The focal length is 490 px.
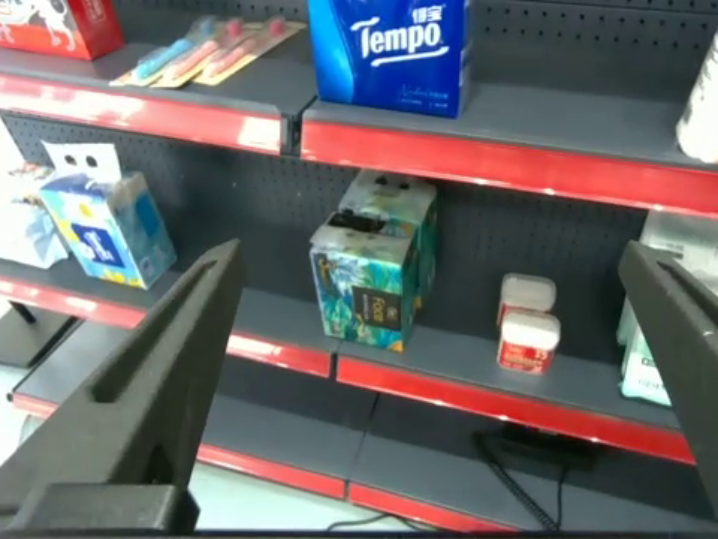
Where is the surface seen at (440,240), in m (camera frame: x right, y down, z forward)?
(0.151, -0.052, 0.879)

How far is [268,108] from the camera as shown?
1.699 ft

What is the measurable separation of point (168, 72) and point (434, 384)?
0.525 m

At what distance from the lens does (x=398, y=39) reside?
0.468m

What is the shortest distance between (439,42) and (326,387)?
32.07 inches

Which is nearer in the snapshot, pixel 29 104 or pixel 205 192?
pixel 29 104

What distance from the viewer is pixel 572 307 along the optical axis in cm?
81.0

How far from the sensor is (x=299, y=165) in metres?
0.884

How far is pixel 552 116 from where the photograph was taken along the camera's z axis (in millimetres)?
489

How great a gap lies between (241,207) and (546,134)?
0.671m

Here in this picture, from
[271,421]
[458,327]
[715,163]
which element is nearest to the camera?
[715,163]

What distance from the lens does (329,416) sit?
104.4 centimetres

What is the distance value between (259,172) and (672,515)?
101.6 centimetres

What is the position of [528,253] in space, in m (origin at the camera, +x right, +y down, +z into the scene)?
(0.300, -0.027, 0.839)

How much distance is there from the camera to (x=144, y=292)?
85.7cm

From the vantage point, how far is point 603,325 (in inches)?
30.53

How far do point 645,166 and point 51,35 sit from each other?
0.696 metres

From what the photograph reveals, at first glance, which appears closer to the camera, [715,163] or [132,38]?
[715,163]

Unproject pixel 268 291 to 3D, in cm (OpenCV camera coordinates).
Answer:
(-15.2, 3.8, 86.5)

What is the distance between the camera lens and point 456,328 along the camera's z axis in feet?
2.583

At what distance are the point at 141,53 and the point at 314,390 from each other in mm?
724

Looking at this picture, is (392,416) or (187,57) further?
(392,416)

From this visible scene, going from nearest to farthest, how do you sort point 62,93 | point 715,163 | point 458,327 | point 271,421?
point 715,163 < point 62,93 < point 458,327 < point 271,421
